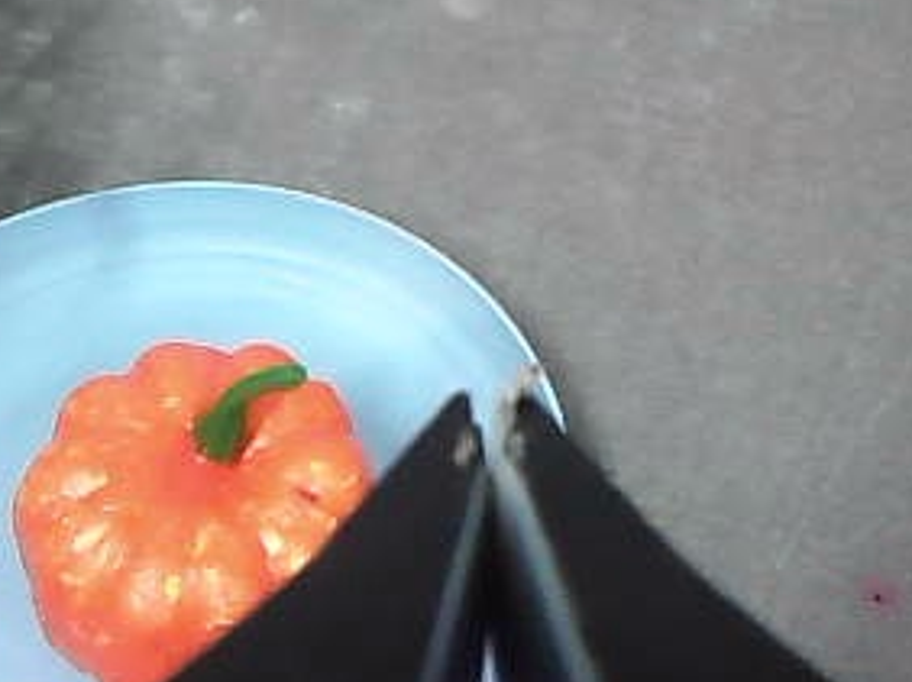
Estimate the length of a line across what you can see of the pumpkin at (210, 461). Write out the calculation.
Real span ≈ 7.2 cm
Edge pixels: (37, 606), (311, 378)
Span in pixels = √((311 - 37)² + (606 - 378)²) = 356 px
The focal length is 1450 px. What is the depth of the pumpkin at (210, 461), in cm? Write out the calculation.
Distance from the camera = focal length × real span / span in pixels = 1450 × 7.2 / 356 = 29.3 cm
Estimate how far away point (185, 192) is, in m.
0.41
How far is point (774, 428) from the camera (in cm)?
38.8
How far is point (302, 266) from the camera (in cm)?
40.5
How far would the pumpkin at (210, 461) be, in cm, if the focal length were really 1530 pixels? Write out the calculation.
Distance from the camera = focal length × real span / span in pixels = 1530 × 7.2 / 356 = 30.9 cm
